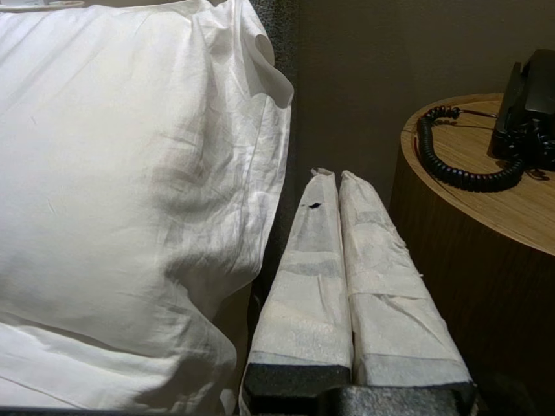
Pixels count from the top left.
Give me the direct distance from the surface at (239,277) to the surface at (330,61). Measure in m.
About 0.477 m.

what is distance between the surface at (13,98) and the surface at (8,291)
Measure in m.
About 0.171 m.

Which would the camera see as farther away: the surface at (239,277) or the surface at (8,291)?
The surface at (239,277).

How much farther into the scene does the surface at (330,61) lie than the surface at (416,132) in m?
About 0.209 m.

